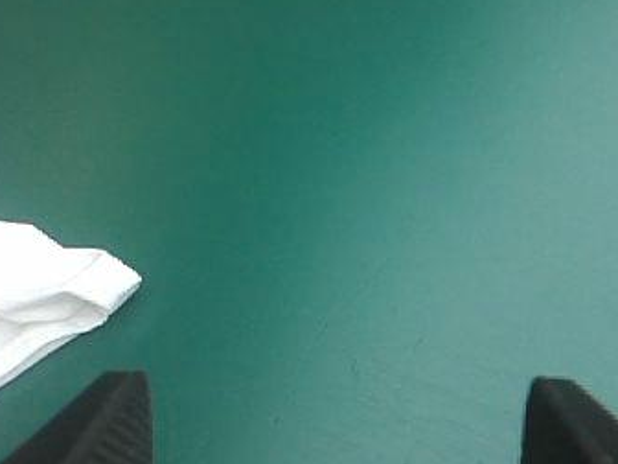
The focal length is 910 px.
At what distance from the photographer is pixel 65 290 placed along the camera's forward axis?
46.9 centimetres

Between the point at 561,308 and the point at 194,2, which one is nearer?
the point at 561,308

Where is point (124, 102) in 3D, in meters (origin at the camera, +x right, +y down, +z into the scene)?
(-0.112, -0.079, 0.553)

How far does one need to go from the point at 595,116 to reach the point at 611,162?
3.1cm

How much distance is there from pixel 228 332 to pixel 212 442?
0.06 meters

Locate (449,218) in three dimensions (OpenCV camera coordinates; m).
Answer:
(0.077, -0.008, 0.494)

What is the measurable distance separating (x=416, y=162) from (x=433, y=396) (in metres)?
0.14

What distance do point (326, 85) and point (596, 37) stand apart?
0.16 m

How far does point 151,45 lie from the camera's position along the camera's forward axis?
571mm

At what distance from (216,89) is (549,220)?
0.695ft

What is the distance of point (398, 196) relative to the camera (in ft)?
1.65

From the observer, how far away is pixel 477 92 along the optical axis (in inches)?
20.84

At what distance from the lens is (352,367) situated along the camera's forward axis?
1.512 ft

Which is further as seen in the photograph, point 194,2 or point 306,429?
point 194,2

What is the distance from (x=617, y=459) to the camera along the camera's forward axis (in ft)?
0.31

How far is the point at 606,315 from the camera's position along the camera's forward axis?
459 millimetres

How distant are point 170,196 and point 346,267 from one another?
11.2cm

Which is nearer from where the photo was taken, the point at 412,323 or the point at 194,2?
the point at 412,323

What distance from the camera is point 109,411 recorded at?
4.15 inches

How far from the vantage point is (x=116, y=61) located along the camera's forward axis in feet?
1.86

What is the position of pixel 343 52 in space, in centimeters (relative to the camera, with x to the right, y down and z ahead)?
(2.1, -11.0, 55.3)
